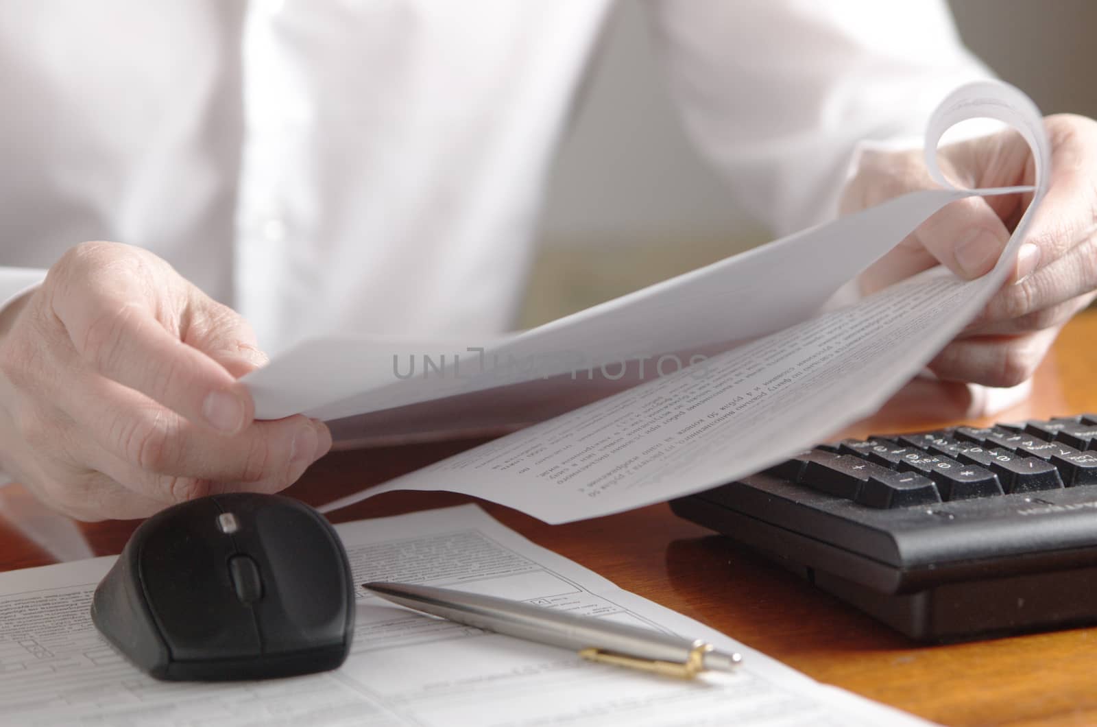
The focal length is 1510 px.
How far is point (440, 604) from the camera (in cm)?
46.5
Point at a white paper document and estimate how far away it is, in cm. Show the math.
Location: (707, 396)
Opposite edges: (328, 505), (1014, 253)
Size in the image = √((1014 - 328)² + (505 - 253)²) = 731 px
True size ≈ 24.8 cm
Depth = focal length × true size / size in the image = 1510 × 24.8 / 731 = 51.2 cm
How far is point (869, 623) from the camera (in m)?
0.46
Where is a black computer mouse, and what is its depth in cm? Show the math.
Location: (230, 592)
Opposite edges: (91, 603), (352, 584)
Size in the image = √((352 - 91)² + (603 - 584)²) = 262 px
True size ≈ 7.7 cm
Depth = focal length × true size / size in the image = 1510 × 7.7 / 262 = 44.4 cm
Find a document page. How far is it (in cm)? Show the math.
Location: (745, 381)
Opposite edges: (328, 507), (1041, 195)
Size in the image = √((1041 - 328)² + (507 - 195)²) = 778 px
True size ≈ 26.2 cm
Depth = focal length × true size / size in the image = 1510 × 26.2 / 778 = 50.9 cm
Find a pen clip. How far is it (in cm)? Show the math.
Location: (654, 663)
Opposite edges: (579, 655), (703, 663)
Size in the image = √((703 - 579)² + (663 - 655)²) = 124 px
True size ≈ 3.4 cm
Depth = focal length × true size / size in the image = 1510 × 3.4 / 124 = 41.4 cm
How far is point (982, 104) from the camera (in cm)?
56.0
